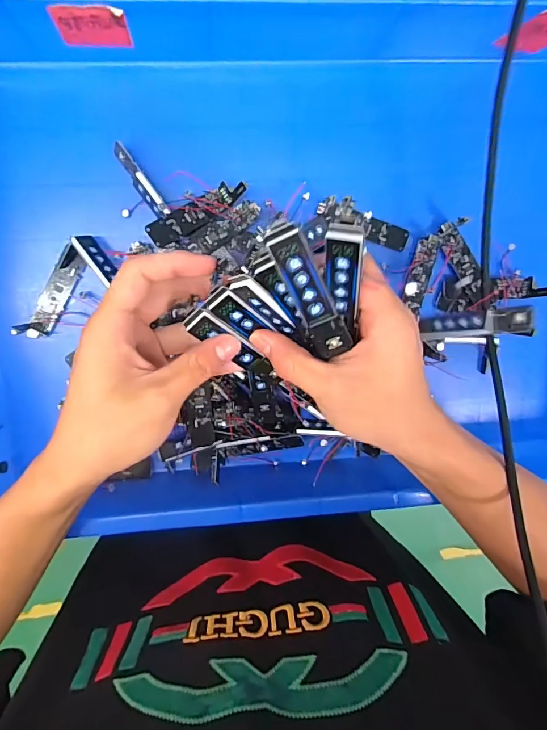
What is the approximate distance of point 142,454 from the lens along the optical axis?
23.2cm

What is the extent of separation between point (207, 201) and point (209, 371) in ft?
0.517

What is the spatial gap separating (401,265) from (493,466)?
0.577ft

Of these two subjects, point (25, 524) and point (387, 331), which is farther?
point (25, 524)

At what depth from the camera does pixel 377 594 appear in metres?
0.307

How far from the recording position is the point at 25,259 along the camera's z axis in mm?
367

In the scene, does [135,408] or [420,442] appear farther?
[420,442]

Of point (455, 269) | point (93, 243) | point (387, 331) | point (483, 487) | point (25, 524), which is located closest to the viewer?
point (387, 331)

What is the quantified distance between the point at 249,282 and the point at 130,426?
0.099 metres

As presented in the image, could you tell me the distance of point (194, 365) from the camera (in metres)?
0.240

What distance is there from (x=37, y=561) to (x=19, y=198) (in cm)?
28.1

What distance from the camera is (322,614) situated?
0.943ft

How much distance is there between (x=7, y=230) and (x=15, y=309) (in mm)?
64

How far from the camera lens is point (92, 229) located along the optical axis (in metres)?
0.391

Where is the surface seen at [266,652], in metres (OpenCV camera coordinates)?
(-0.004, 0.176, 0.261)

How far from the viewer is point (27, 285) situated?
37.3 centimetres

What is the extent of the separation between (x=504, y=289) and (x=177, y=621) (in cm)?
36.9

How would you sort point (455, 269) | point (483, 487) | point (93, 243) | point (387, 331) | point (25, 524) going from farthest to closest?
point (455, 269)
point (93, 243)
point (483, 487)
point (25, 524)
point (387, 331)

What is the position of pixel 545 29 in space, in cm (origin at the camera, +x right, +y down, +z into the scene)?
(19.4, -23.9, 30.5)

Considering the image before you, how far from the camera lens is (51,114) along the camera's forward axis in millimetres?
348

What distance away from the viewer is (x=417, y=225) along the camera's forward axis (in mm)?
367

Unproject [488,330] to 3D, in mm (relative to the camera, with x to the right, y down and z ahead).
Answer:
(151, -24, 299)

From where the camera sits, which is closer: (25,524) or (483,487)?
(25,524)
